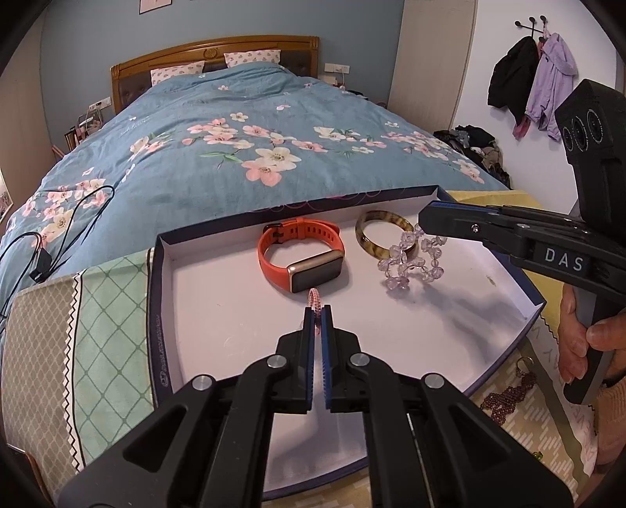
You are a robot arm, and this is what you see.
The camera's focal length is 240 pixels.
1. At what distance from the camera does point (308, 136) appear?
It's about 666 millimeters away.
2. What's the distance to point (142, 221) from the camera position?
It's about 295 millimeters away.
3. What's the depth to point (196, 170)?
Estimated at 371 millimeters.
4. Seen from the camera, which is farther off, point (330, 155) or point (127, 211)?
My answer is point (330, 155).
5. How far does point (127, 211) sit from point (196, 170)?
About 143 millimeters, straight-line.
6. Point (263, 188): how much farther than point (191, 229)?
Looks like 206 millimeters.
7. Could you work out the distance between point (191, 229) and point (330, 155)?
The distance is about 422 millimeters.
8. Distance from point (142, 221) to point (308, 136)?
It's about 535 millimeters.
